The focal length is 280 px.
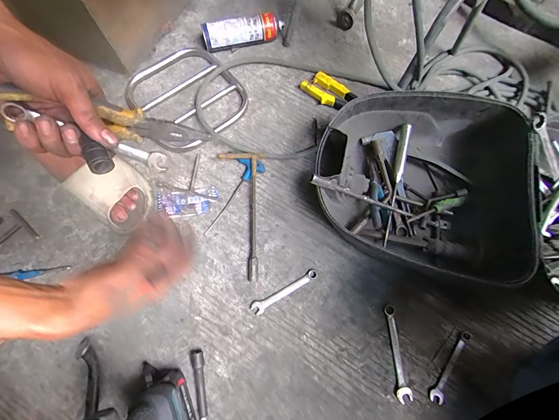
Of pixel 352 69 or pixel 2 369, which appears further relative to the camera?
pixel 352 69

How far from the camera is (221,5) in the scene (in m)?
0.846

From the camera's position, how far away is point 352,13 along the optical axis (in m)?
0.805

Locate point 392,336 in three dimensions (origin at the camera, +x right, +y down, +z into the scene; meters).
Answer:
(0.228, 0.254, 0.560)

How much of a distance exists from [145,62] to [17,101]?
0.623 meters

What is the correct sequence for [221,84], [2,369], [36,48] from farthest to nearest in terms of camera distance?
[221,84]
[2,369]
[36,48]

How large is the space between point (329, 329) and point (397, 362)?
0.475 feet

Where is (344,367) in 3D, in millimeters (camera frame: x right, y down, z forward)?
(126, 306, 538)

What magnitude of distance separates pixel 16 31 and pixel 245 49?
0.639 metres

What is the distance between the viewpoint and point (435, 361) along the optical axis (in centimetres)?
55.3

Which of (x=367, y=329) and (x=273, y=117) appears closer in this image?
(x=367, y=329)

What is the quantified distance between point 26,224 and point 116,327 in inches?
12.18

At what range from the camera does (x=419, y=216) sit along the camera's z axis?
1.881 feet

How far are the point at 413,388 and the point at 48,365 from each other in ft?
2.273

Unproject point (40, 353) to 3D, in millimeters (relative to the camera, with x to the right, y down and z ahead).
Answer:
(-454, 271, 527)

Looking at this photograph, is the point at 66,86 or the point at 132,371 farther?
the point at 132,371

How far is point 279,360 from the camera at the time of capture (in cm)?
53.6

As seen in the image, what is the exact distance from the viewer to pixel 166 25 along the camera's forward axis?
798 mm

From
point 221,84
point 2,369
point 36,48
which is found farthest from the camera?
point 221,84

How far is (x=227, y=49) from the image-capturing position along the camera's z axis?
0.775 m

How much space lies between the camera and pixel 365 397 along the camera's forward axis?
526 mm

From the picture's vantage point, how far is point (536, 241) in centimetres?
47.7

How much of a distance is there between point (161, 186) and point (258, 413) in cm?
50.0
